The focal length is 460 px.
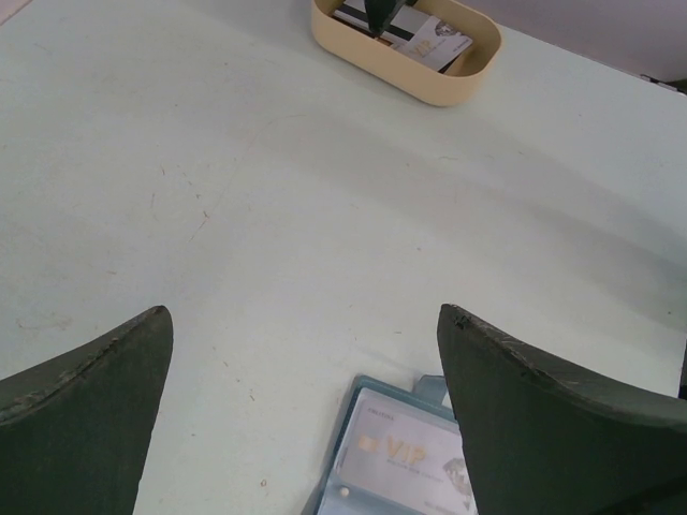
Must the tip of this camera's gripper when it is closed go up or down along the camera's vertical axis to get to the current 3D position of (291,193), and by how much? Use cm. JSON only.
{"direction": "up", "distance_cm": 7.4}

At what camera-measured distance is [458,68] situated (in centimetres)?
46.7

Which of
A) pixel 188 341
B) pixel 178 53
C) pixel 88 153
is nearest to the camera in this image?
pixel 188 341

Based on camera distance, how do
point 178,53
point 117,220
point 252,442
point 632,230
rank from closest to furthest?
point 252,442 < point 117,220 < point 632,230 < point 178,53

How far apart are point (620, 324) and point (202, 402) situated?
0.333 m

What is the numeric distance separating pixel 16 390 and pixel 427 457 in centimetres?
28.2

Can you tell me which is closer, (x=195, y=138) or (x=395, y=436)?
(x=395, y=436)

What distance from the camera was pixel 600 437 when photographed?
0.228 ft

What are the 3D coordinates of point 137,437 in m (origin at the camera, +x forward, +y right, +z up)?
(0.114, -0.053, -0.046)

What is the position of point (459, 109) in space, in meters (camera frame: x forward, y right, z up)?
(0.465, 0.114, 0.146)

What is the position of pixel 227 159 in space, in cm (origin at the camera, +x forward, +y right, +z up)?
(40.9, -10.5, 8.8)

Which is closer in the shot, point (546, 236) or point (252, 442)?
point (252, 442)

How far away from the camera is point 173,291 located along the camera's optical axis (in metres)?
0.352

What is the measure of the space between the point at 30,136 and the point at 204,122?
15.7cm

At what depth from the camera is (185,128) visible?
1.372ft

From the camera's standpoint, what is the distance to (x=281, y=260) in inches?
14.72

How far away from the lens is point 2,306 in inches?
13.04

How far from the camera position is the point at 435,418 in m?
0.322

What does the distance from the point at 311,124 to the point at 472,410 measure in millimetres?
361

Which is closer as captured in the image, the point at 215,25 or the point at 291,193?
the point at 291,193

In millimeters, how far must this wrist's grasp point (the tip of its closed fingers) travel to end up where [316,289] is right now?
218

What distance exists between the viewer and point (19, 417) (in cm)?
6.7

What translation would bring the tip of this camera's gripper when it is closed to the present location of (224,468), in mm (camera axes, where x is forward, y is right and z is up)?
(156, -67, -124)

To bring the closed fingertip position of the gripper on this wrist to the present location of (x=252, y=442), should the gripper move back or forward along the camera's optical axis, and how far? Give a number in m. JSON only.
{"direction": "forward", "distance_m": 0.165}

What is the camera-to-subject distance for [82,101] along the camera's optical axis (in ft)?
1.374

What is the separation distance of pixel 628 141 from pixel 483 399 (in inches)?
18.06

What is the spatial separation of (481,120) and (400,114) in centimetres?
8.0
